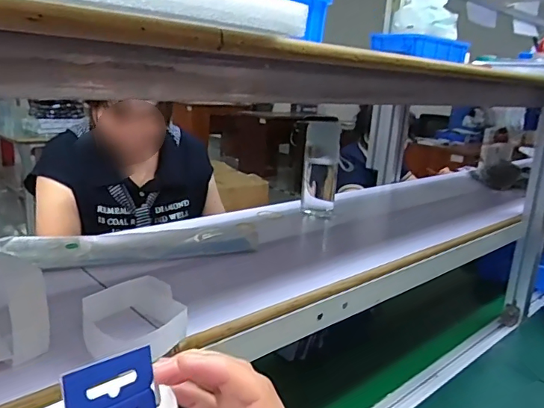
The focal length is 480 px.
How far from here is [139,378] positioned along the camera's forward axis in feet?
0.750

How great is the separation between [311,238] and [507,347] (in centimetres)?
43.9

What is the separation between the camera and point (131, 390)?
0.224 m

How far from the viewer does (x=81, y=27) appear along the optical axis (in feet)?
0.881

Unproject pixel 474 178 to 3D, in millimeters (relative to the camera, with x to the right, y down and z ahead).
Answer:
(522, -64, 1233)

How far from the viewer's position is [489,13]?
4.852 feet

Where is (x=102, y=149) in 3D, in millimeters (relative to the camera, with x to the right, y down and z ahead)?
(-384, -124, 1102)

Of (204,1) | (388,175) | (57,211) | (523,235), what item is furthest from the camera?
(388,175)

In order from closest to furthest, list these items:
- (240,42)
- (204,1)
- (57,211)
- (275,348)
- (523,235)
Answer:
(204,1), (240,42), (275,348), (523,235), (57,211)

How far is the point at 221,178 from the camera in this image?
2849 millimetres

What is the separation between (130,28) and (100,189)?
868mm

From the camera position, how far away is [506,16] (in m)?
1.640

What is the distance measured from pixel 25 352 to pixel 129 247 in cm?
25.0

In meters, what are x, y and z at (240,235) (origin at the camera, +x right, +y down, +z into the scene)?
(-0.043, 0.044, 0.668)

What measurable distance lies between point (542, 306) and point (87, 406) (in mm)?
1077

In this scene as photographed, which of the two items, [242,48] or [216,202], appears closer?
[242,48]

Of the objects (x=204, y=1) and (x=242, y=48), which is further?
(x=242, y=48)

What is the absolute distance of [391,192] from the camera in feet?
3.705

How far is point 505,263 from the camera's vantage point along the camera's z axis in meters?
0.992

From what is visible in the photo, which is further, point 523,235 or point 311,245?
point 523,235

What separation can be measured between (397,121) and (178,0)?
0.928 metres

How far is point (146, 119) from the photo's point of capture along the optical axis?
3.482 ft

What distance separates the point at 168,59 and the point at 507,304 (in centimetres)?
89.2
